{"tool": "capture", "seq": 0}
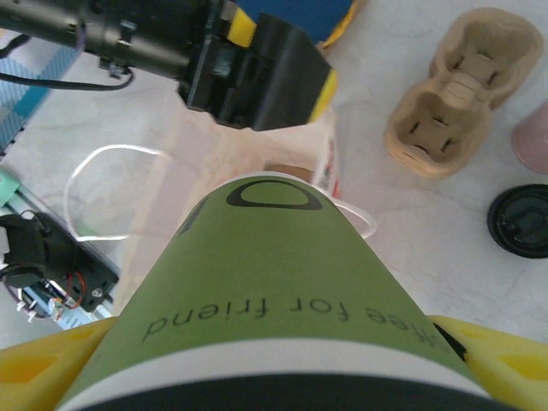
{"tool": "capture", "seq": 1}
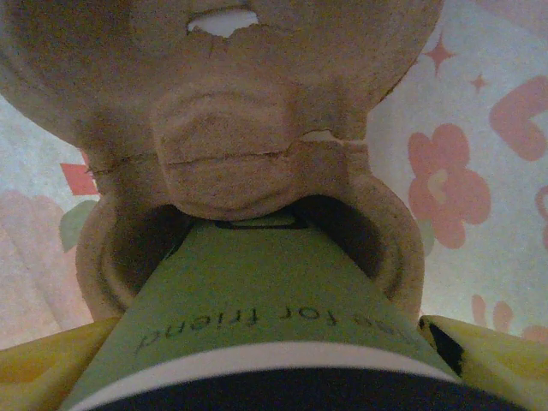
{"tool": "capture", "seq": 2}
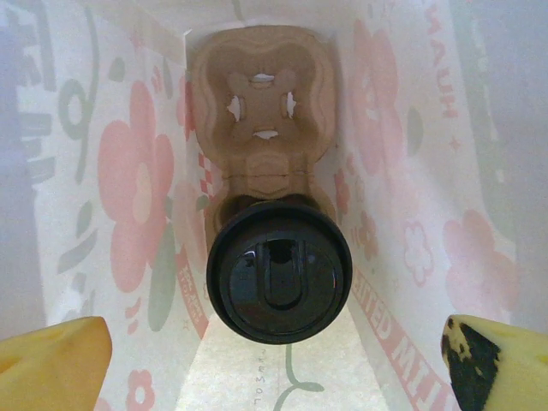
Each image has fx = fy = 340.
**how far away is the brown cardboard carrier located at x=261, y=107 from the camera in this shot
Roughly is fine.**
29 centimeters

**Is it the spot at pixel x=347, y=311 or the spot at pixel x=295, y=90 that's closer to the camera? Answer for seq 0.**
the spot at pixel x=347, y=311

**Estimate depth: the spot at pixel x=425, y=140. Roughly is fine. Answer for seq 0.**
44 centimeters

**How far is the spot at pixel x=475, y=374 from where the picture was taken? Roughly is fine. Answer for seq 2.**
8 centimeters

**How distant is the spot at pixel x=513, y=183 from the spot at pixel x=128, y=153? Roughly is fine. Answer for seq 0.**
59 centimeters

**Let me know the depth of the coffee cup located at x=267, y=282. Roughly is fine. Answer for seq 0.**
7 centimeters

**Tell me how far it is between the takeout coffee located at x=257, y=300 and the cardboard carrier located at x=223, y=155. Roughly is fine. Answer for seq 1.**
4 centimeters

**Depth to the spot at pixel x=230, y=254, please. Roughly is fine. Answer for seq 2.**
18 centimeters

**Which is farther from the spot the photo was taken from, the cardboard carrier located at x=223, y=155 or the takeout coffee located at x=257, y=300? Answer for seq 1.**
the cardboard carrier

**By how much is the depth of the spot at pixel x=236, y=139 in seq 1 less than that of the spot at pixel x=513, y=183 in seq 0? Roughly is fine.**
37 centimeters

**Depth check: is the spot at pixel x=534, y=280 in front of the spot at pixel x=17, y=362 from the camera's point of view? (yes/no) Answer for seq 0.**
no

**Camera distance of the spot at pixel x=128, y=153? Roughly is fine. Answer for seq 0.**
58 centimeters

